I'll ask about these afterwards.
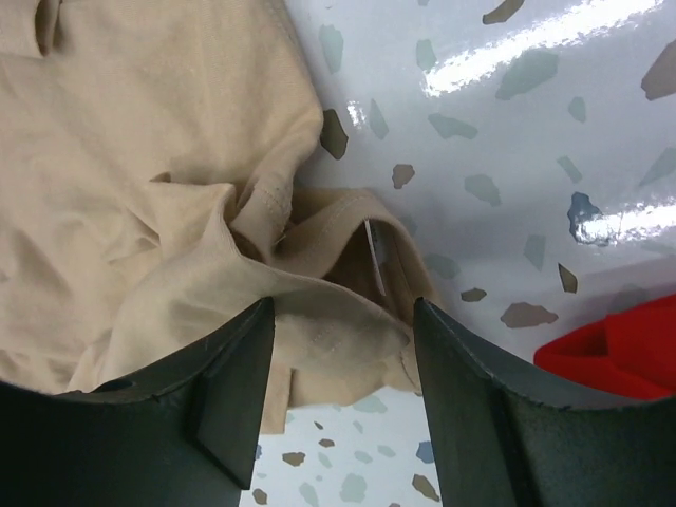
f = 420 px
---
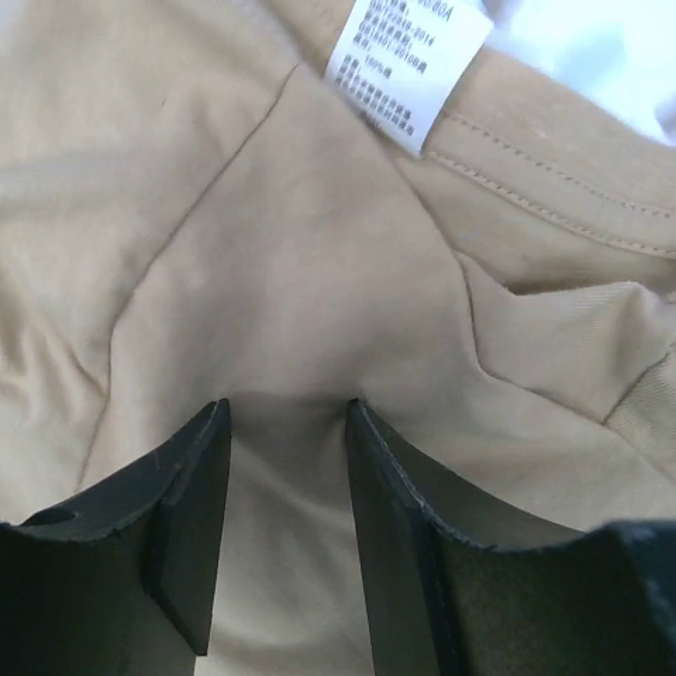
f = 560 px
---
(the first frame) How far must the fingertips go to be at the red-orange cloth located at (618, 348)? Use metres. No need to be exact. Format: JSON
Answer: {"value_m": 0.09}
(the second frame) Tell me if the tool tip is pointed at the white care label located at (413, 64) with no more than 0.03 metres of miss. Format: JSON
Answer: {"value": false}
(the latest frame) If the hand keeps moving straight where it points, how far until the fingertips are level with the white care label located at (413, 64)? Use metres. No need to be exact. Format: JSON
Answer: {"value_m": 0.05}
